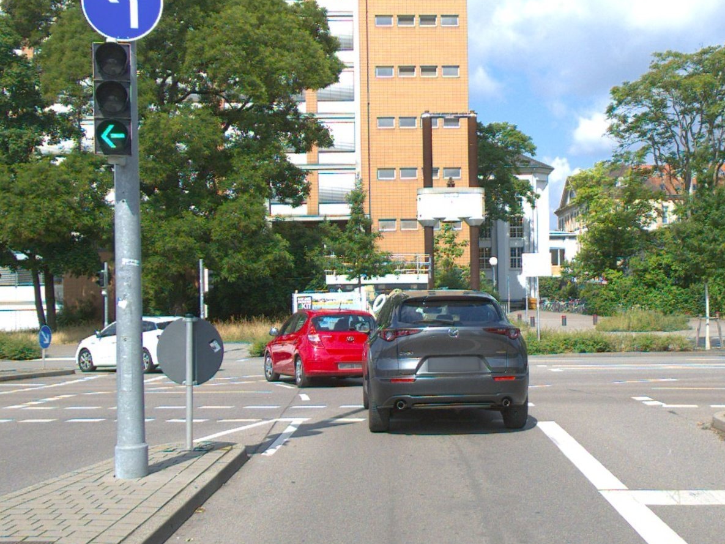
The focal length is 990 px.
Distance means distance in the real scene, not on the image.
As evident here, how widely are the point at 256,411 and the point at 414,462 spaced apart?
16.6 ft

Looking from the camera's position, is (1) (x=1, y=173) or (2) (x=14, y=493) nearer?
(2) (x=14, y=493)

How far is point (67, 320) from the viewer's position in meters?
59.5

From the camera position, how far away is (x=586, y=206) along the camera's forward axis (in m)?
71.9

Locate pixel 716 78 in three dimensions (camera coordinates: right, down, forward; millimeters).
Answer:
(22978, -12045, 62719)

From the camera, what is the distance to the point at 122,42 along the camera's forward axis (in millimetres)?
7782

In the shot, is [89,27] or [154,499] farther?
[89,27]

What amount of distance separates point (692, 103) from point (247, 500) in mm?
58280

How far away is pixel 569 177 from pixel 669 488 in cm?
6570

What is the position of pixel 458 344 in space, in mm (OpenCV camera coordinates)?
(992, 715, 10145)

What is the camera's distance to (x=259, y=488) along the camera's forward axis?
786 centimetres

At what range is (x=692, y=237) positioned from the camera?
32.2 metres

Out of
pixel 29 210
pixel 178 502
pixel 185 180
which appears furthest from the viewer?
pixel 185 180

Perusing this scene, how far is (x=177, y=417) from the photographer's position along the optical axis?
523 inches

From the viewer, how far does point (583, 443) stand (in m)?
9.66

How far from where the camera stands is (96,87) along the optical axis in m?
46.6

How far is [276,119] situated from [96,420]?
4291cm

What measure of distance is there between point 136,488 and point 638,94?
6156 centimetres

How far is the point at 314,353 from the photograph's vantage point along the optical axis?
1851cm

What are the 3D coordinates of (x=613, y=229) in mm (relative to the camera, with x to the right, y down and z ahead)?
(17709, -2909, 68641)

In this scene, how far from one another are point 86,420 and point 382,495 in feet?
22.7

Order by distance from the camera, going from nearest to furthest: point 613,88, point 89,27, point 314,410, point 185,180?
point 89,27 < point 314,410 < point 185,180 < point 613,88

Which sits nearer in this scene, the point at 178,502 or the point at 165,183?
the point at 178,502
